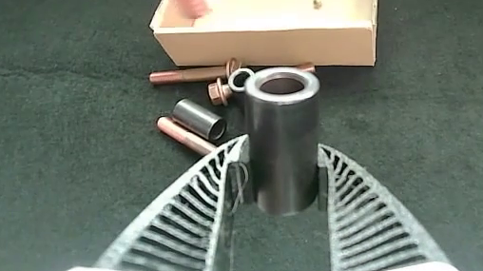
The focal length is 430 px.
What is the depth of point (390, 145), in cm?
26.7
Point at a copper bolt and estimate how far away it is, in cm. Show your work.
Pixel: (204, 73)
Edge pixels: (150, 82), (240, 66)
Apparent span = √((240 - 150)² + (82 - 66)²) = 91 px
True span ≈ 7.0 cm
Depth = focal length × true span / apparent span = 430 × 7.0 / 91 = 33.1 cm
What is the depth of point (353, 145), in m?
0.270
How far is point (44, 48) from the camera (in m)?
0.368
